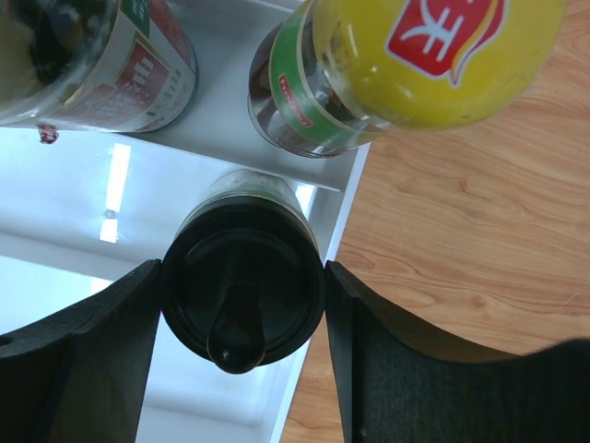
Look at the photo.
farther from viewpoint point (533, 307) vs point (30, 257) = point (533, 307)
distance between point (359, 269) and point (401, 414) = 20.1 centimetres
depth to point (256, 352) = 10.0 centimetres
